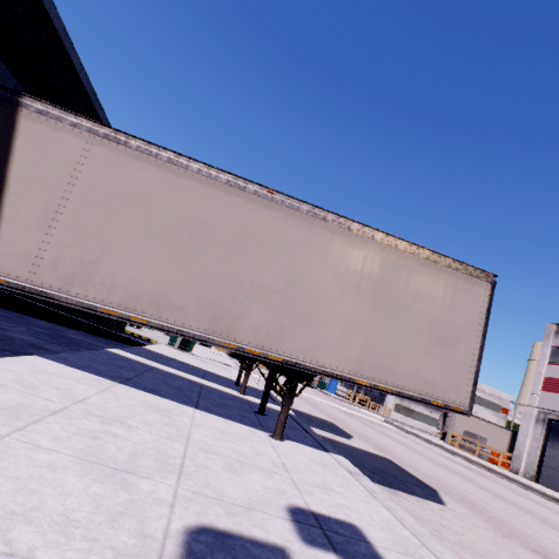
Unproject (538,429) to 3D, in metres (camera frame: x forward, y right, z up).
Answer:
(24.20, 18.13, -10.47)

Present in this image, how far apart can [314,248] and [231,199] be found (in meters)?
1.63

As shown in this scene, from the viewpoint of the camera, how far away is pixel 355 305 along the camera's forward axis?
6.61 meters

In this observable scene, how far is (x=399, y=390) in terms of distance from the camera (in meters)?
6.48

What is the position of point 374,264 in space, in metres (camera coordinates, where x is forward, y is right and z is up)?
(6.80, 1.77, 0.26)

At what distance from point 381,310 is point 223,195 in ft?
11.2

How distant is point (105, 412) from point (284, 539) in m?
2.55

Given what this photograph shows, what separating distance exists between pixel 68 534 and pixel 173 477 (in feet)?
4.07

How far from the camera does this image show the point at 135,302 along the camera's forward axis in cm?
602

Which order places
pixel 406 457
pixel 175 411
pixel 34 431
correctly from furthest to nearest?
pixel 406 457, pixel 175 411, pixel 34 431

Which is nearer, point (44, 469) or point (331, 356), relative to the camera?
point (44, 469)

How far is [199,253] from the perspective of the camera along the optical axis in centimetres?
630

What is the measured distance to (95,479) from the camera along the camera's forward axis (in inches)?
103

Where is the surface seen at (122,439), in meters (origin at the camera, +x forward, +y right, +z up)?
(3.59, -1.43, -1.49)

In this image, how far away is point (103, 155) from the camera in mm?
6292

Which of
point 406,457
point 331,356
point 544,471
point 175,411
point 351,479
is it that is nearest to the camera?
point 351,479

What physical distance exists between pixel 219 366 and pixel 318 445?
13.5 meters

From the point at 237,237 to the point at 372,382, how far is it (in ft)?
11.2

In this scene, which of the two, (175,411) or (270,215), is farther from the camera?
(270,215)

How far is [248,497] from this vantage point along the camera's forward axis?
3.23m

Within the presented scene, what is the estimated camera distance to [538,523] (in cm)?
911

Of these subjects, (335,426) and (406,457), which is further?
(335,426)

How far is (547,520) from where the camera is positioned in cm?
1014
